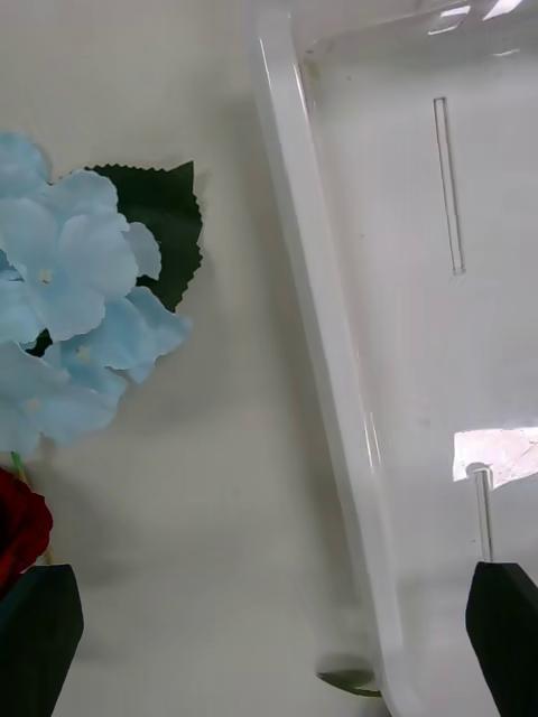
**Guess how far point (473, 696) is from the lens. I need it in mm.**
I'd say 227mm.

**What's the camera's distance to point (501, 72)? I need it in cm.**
It's roughly 17.6cm from the lens.

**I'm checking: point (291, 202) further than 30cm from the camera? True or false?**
false

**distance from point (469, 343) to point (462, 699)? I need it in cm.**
They're about 18.6cm apart.

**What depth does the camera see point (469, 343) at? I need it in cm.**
Around 20.8cm.

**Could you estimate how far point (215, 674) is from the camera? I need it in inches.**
That's 10.9in.

